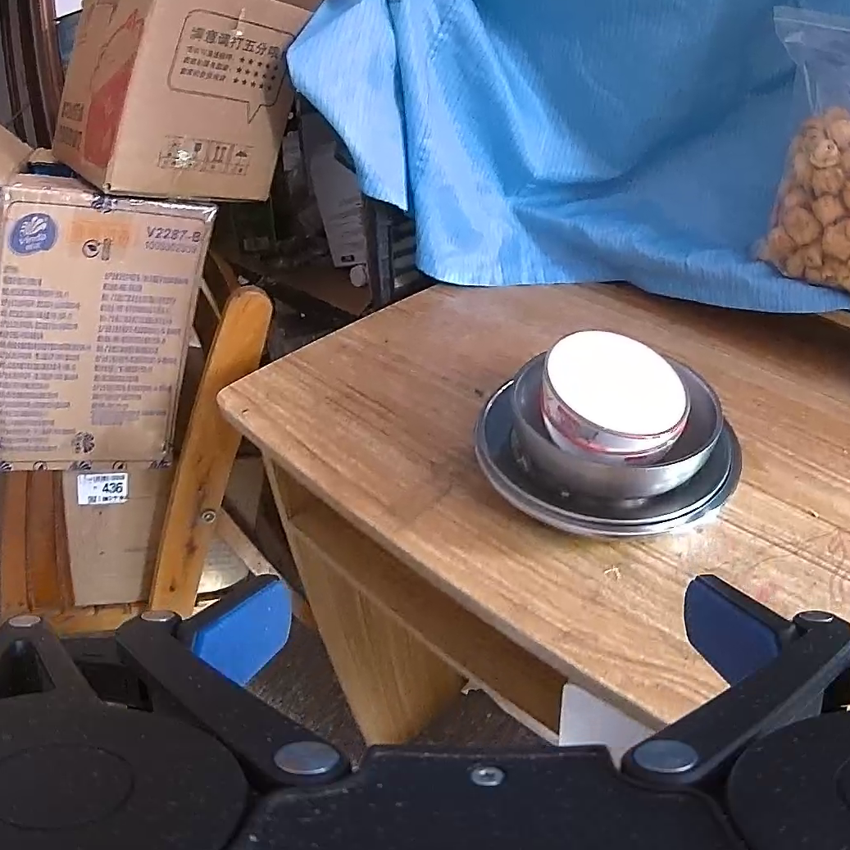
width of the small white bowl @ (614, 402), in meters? 0.086 meters
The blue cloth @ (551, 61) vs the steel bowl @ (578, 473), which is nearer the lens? the steel bowl
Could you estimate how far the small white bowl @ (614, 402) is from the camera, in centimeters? 33.8 centimeters
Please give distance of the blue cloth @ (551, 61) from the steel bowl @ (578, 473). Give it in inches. 16.7 inches
